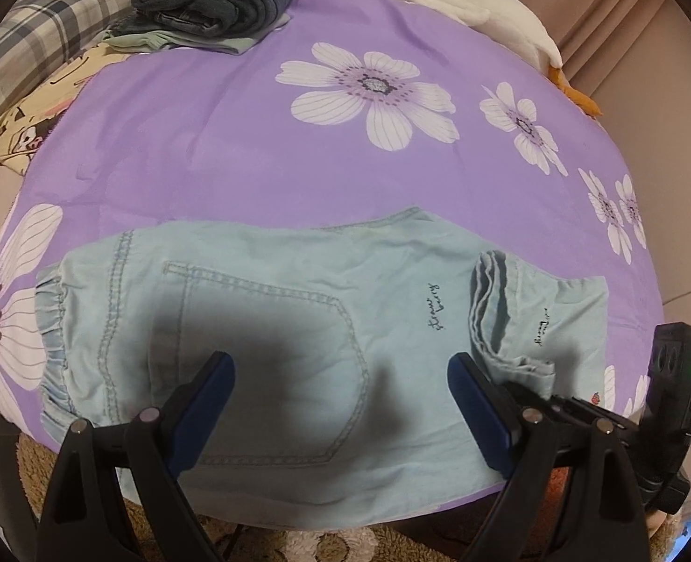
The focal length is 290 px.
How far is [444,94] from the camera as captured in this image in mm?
343

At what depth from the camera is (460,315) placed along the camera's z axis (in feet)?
0.649

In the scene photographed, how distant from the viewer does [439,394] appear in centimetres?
17.3

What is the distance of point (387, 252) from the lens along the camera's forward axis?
187 mm

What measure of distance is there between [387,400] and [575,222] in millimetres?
416

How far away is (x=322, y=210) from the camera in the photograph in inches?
7.96

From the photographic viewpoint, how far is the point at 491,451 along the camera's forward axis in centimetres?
6.7

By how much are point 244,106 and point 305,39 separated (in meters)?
0.215

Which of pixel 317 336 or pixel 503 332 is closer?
pixel 317 336

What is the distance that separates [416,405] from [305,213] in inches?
5.90

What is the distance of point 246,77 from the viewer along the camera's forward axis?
9.40 inches

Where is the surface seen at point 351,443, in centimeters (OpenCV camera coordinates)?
(0.3, 9.3, 14.6)

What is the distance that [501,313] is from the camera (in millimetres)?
196

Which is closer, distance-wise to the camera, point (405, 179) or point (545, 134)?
point (405, 179)

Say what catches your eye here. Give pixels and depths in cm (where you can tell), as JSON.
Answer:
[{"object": "plaid pillow", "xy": [31, 51]}, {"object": "pants", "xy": [269, 346], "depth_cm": 13.4}, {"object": "stitched back pocket", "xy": [269, 370], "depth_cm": 13.1}, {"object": "purple flowered bedspread", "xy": [213, 127], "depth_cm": 20.2}, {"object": "white plush toy", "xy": [483, 14]}, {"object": "shaggy brown rug", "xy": [296, 552]}]

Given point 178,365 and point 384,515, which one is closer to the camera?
point 178,365

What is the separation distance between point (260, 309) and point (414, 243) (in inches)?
4.48

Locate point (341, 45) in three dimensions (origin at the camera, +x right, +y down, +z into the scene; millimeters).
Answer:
(-6, -359, 327)
